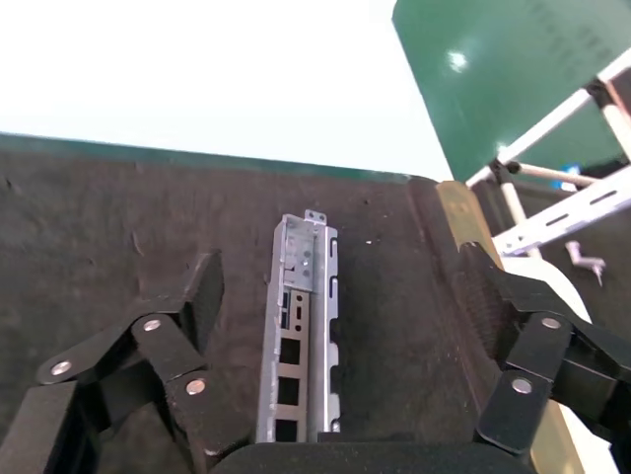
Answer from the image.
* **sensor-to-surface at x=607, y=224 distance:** 46.0 inches
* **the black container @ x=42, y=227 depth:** 8.3 inches
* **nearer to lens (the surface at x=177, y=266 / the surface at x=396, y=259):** the surface at x=177, y=266
